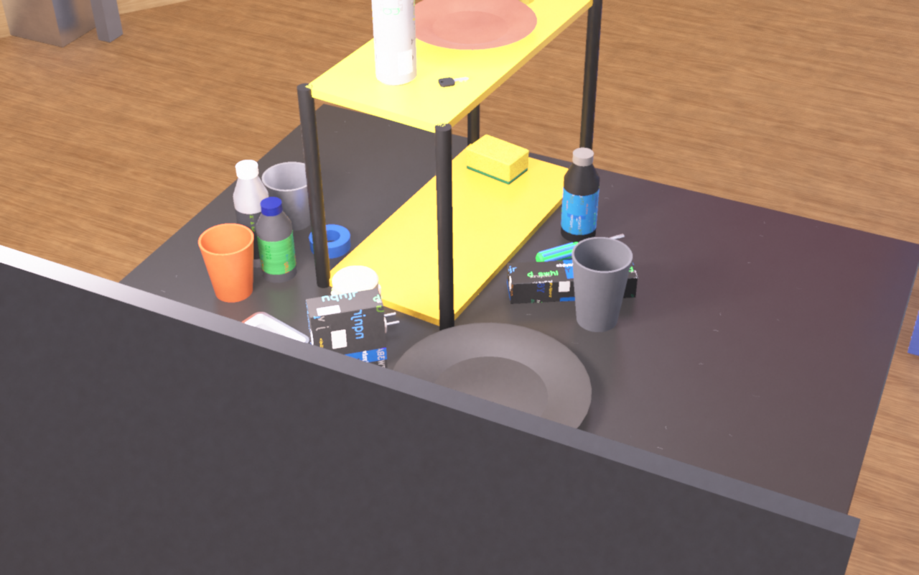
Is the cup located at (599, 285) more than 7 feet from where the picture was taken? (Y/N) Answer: N
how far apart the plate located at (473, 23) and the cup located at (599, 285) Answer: 1.4 feet
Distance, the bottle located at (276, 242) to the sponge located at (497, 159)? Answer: 1.3 feet
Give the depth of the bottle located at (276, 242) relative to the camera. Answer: 5.5 feet
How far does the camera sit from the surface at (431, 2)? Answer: 5.6 feet
